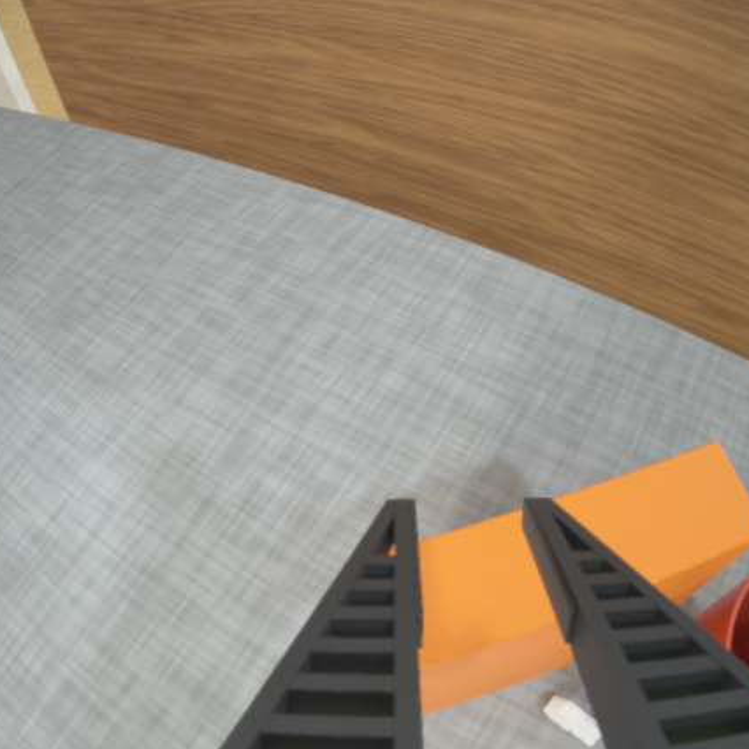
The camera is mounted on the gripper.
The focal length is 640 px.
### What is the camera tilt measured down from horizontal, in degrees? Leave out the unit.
55

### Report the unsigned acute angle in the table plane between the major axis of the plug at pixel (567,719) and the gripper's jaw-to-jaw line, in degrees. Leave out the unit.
41

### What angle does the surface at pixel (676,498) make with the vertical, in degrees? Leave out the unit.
90

